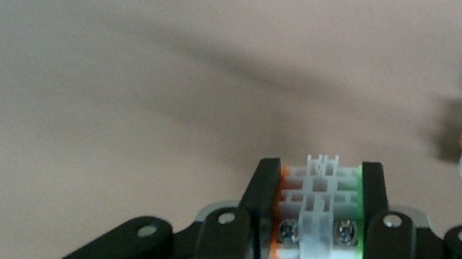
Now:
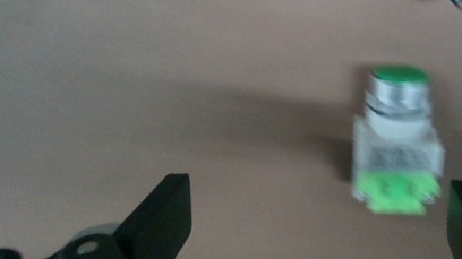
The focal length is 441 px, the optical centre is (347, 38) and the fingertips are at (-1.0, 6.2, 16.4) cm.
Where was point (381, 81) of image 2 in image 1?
out of view
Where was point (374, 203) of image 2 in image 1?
out of view
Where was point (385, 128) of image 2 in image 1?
out of view
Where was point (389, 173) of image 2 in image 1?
out of view
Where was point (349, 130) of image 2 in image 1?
out of view
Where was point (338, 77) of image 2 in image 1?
[459, 56]
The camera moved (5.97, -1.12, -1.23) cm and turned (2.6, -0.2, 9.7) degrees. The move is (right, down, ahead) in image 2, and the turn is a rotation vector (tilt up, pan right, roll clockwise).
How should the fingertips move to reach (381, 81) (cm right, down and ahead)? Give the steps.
Match in image 1: out of view, so can't triangulate
Depth by eye ≈ 19.2 cm
Right of the camera = (x - centre x) × depth / focal length = (381 - 347) × 19.2 / 441 = 1.5 cm
Down from the camera = (y - centre y) × depth / focal length = (81 - 38) × 19.2 / 441 = 1.9 cm
Offset = (right, down, depth) - fingertips = (1.5, 1.9, 19.2) - (-1.0, 6.2, 16.4) = (2.5, -4.3, 2.8) cm
Would closing now pinch that exact spot? no
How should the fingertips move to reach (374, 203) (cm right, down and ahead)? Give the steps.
Match in image 1: out of view, so can't triangulate
Depth by eye ≈ 19.8 cm
Right of the camera = (x - centre x) × depth / focal length = (374 - 347) × 19.8 / 441 = 1.2 cm
Down from the camera = (y - centre y) × depth / focal length = (203 - 38) × 19.8 / 441 = 7.4 cm
Offset = (right, down, depth) - fingertips = (1.2, 7.4, 19.8) - (-1.0, 6.2, 16.4) = (2.2, 1.2, 3.4) cm
Would closing now pinch that exact spot? no
